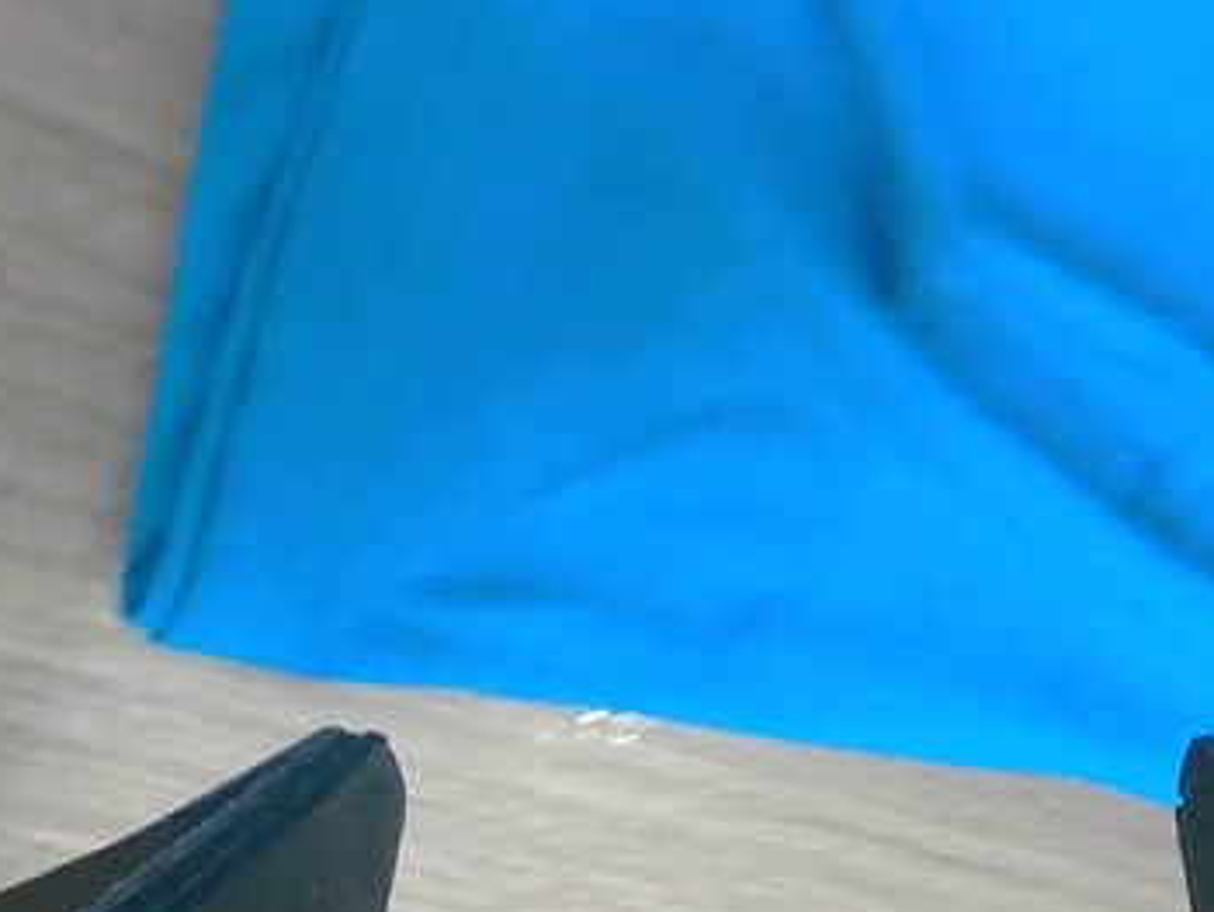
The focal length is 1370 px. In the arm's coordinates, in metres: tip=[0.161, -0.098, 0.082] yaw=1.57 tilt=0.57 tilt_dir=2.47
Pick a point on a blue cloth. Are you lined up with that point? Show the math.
Blue cloth: pixel (1083, 268)
Going straight down, the gripper lands at: (606, 533)
Error right in the picture ≈ 0.083 m
Error up in the picture ≈ 0.035 m
Picture right, in the arm's axes = (cos(yaw), sin(yaw)) = (cos(1.57), sin(1.57)) = (0.001, 1.000)
Picture up, in the arm's axes = (-sin(yaw), cos(yaw)) = (-1.000, 0.001)
Move = error right × picture right + error up × picture up = 0.083 × (0.001, 1.000) + 0.035 × (-1.000, 0.001) = (-0.035, 0.083) m
Target = tip + move = (0.161, -0.098) + (-0.035, 0.083) = (0.126, -0.015) m
Length of the move = √((-0.035)² + 0.083²) = 0.090 m
Lined up (within 0.02 m)? 0.090 ≥ 0.02, so no
